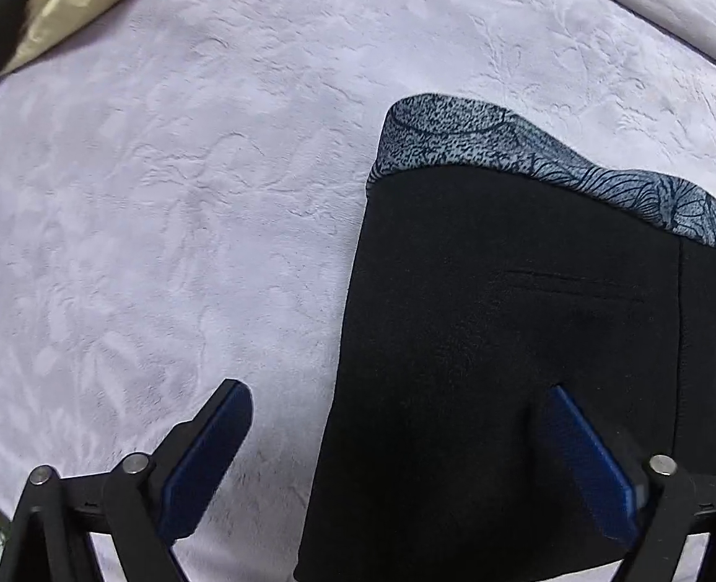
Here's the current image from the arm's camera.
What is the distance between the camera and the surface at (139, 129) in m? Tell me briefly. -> Around 0.229 meters.
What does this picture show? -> It shows a gripper above a black fabric item with a patterned band, lying on a pale textured cloth.
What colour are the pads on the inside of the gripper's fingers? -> The pads are dark blue.
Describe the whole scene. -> A piece of black fabric with a patterned grey-blue band along its top edge lies on a pale, lilac-white cloth with a faint embossed leafy pattern. The two fingers of a gripper reach in from the bottom, one over the pale cloth and the other over the black fabric. Part of something yellowish shows in the top left corner.
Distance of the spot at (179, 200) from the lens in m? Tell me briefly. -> Depth: 0.221 meters.
